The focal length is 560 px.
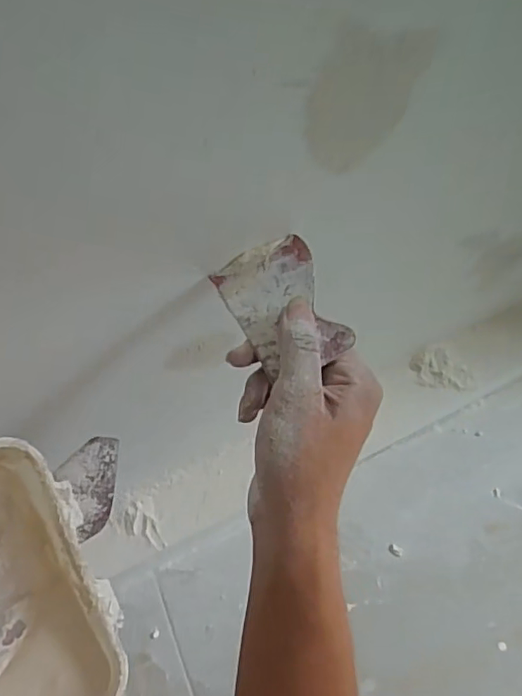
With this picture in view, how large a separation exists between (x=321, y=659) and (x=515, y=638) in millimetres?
494

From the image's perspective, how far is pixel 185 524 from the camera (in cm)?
67.9

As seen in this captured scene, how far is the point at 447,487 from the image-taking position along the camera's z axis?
2.456 ft

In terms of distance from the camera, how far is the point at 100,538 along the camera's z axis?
64.7 centimetres

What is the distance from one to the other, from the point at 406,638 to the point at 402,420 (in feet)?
0.882

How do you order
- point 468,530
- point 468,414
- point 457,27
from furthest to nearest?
point 457,27
point 468,414
point 468,530

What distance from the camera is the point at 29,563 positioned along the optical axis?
299mm

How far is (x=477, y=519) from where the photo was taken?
28.53 inches

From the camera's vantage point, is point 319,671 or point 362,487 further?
point 362,487

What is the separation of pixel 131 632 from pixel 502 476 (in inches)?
20.50

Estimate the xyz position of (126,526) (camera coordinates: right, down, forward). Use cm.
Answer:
(-15.9, 21.2, 65.8)

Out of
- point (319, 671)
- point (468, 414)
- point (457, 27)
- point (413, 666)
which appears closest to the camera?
point (319, 671)

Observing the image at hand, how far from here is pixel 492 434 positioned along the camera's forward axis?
78.7cm

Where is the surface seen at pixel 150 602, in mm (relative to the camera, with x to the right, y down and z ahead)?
(-136, 314, 686)

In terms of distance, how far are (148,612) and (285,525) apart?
478mm

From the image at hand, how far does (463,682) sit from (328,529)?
482mm

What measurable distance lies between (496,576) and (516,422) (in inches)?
8.60

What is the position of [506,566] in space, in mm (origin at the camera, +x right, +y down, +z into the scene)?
(306, 274, 694)

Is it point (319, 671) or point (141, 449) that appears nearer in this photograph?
point (319, 671)

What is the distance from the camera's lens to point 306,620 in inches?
11.18

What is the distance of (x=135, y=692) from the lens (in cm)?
63.5

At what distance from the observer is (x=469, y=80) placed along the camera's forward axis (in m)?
0.912

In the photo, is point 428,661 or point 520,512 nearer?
point 428,661
